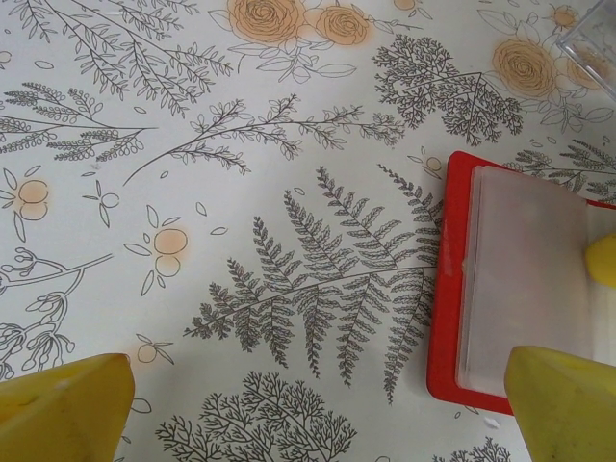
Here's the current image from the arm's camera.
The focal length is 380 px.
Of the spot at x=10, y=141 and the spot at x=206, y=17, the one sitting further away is the spot at x=206, y=17.
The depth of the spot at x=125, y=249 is 0.15 m.
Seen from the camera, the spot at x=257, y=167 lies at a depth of 0.17 m.
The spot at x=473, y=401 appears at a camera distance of 0.14 m.
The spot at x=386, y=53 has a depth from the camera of 0.20 m.
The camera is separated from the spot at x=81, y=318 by 0.14 m.
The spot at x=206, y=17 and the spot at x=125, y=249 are 0.12 m apart.
